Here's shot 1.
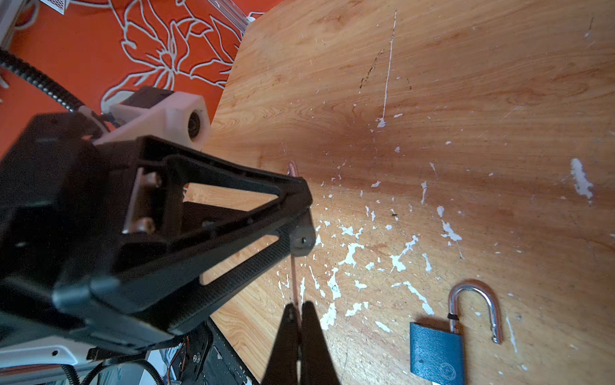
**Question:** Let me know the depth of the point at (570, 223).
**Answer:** 16.9 centimetres

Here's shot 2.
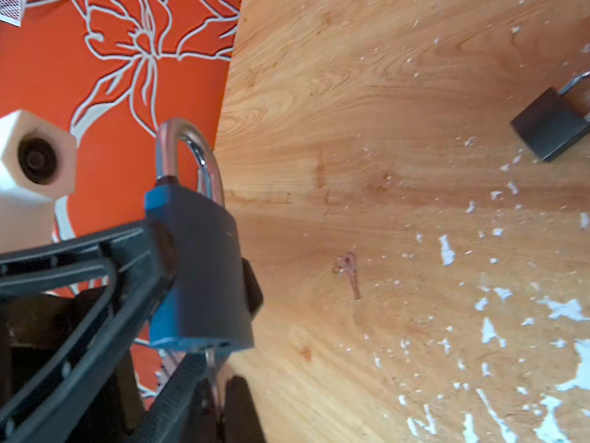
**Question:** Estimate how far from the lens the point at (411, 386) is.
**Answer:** 32.7 centimetres

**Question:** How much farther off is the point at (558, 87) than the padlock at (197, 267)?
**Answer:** 17.4 centimetres

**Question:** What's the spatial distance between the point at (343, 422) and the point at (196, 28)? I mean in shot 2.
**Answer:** 65.8 centimetres

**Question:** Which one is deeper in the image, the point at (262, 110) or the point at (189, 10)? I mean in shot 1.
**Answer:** The point at (189, 10)

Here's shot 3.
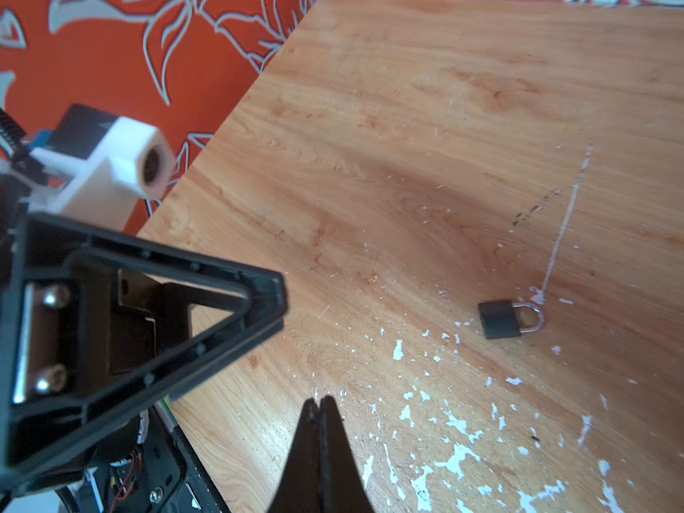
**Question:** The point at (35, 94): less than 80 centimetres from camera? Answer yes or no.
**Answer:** Yes

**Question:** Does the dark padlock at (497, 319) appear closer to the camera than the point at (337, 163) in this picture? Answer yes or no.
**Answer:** Yes

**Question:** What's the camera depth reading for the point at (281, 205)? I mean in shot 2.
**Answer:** 50.5 centimetres

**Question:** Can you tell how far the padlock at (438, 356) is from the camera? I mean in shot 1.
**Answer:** 18.5 centimetres

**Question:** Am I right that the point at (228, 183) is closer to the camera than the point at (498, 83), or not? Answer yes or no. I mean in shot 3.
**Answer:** No

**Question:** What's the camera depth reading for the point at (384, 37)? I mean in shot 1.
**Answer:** 32.8 centimetres

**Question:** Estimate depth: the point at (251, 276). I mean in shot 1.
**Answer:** 12.1 centimetres

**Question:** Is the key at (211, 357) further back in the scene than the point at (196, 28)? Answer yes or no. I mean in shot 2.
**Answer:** No

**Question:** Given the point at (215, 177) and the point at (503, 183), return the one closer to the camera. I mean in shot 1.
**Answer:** The point at (215, 177)

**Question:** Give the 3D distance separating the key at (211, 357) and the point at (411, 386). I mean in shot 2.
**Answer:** 25.8 centimetres

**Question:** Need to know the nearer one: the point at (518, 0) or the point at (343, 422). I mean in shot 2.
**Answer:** The point at (518, 0)

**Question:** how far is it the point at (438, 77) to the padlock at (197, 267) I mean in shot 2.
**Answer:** 30.6 centimetres

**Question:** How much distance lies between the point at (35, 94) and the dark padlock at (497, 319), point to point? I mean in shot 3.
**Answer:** 63.6 centimetres

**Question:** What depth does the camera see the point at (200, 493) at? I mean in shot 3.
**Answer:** 31.7 centimetres

